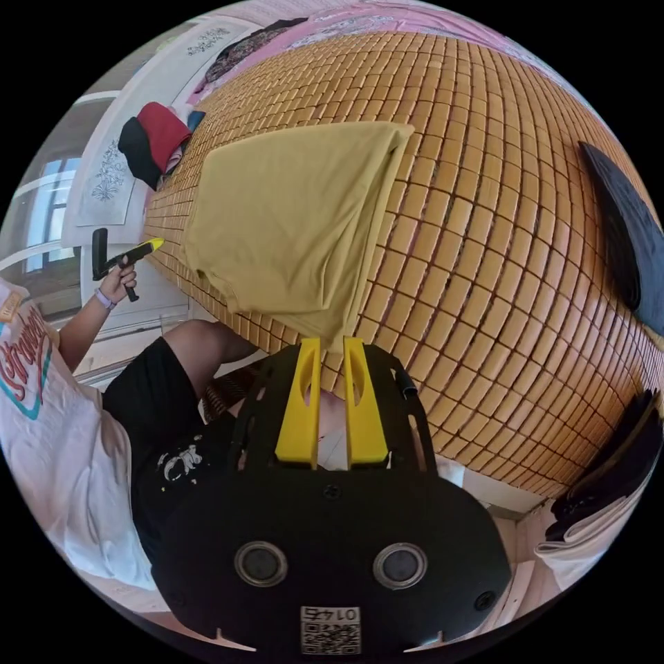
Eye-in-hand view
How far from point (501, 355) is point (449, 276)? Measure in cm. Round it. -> 10 cm
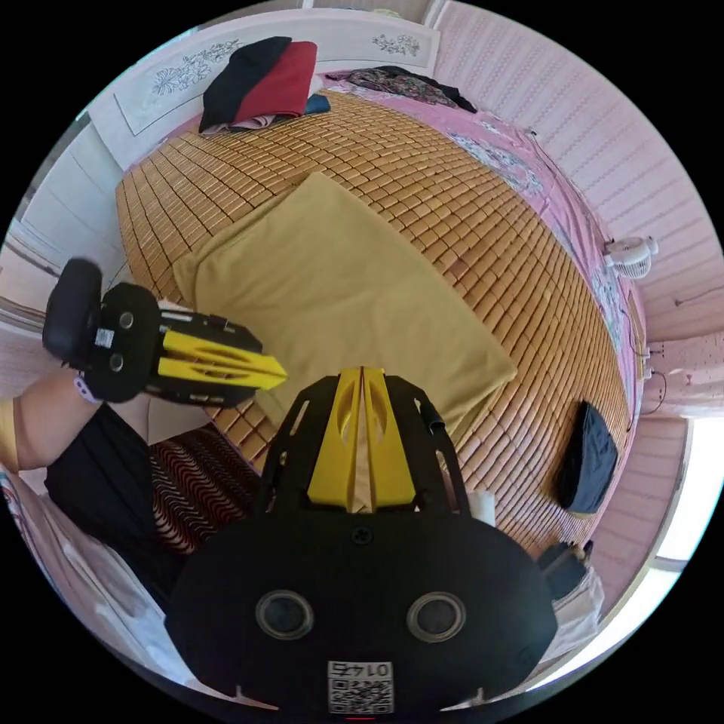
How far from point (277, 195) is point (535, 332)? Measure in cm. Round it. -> 50 cm
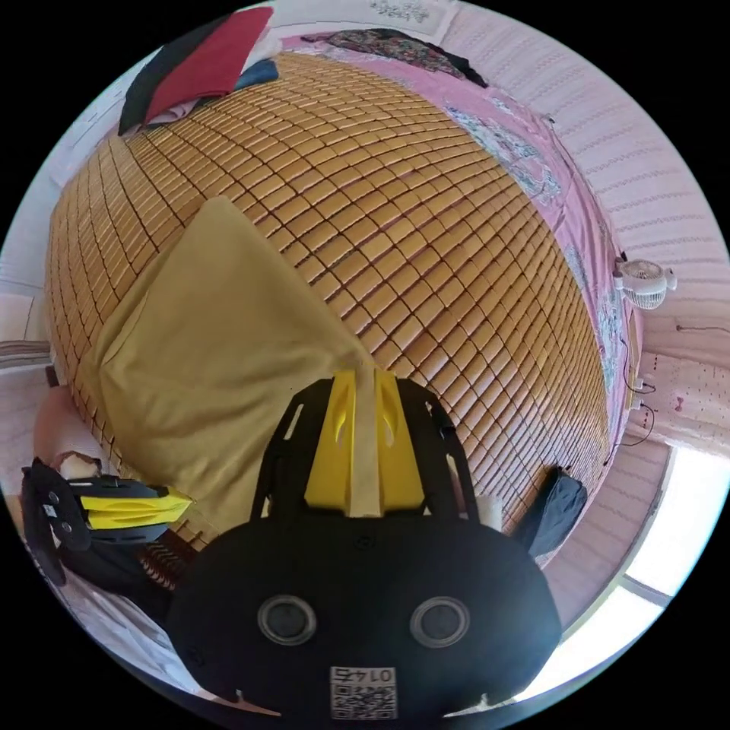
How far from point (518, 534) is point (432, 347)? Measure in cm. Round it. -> 46 cm
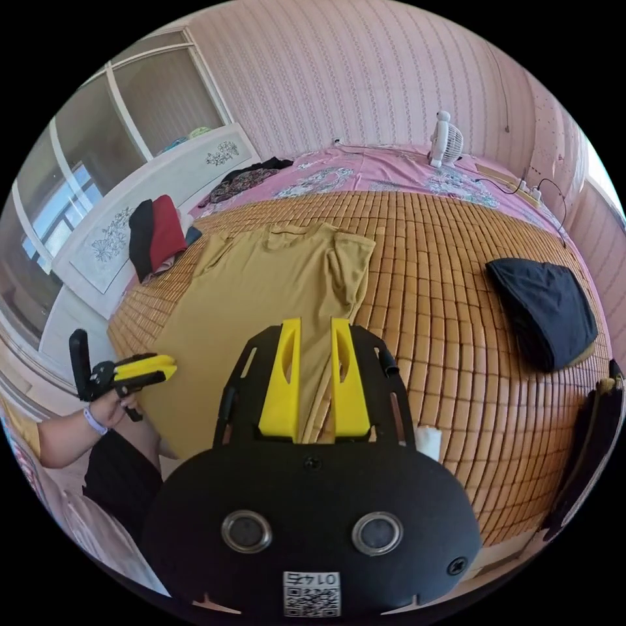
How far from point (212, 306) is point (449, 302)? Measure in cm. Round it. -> 47 cm
